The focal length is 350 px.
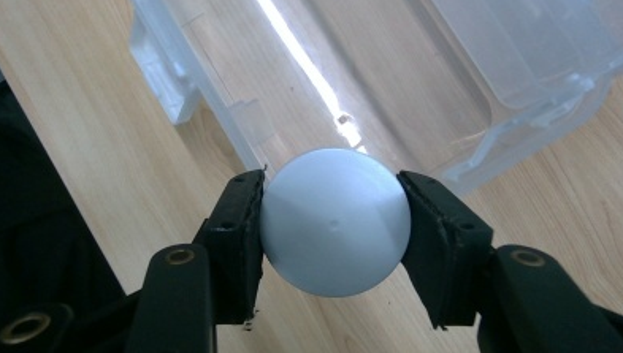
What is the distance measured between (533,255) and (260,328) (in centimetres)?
23.9

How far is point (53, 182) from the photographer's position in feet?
1.049

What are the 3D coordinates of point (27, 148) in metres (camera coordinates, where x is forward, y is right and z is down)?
(0.332, -0.283, -0.029)

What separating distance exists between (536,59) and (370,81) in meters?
0.136

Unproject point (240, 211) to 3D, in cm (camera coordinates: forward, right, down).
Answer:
(7.9, -1.7, 0.8)

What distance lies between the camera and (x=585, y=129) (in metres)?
0.278

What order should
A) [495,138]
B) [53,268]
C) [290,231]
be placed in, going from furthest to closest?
[53,268] > [495,138] > [290,231]

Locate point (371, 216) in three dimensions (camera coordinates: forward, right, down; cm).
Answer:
(8.6, 1.5, 1.0)

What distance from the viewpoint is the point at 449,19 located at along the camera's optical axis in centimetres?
28.4

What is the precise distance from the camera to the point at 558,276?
2.47 inches

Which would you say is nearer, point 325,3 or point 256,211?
point 256,211

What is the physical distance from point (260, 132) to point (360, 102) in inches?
3.31

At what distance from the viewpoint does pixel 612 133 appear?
0.912ft

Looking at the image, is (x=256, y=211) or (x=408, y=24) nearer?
(x=256, y=211)

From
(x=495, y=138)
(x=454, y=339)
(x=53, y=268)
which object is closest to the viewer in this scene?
(x=495, y=138)

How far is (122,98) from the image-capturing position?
28.1 centimetres

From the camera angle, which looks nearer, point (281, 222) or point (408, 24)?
point (281, 222)

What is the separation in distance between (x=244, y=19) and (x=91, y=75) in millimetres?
138

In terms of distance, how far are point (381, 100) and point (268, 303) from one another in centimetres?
18.4

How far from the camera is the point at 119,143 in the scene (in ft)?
0.913

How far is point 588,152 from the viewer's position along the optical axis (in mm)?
277

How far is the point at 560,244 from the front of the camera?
272 millimetres

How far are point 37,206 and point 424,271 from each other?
0.349 meters
